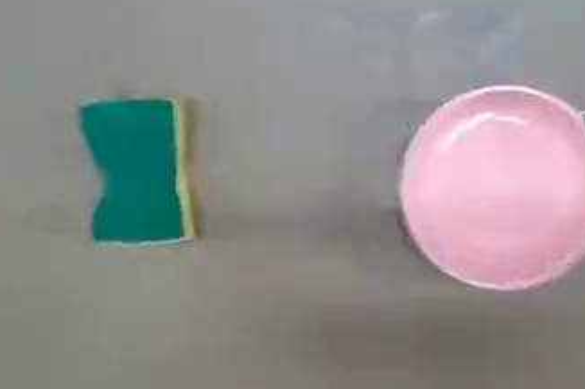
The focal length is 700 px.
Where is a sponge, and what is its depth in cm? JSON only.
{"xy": [139, 171], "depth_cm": 49.2}
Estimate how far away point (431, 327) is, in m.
0.53
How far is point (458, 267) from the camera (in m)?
0.48
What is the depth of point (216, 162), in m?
0.51
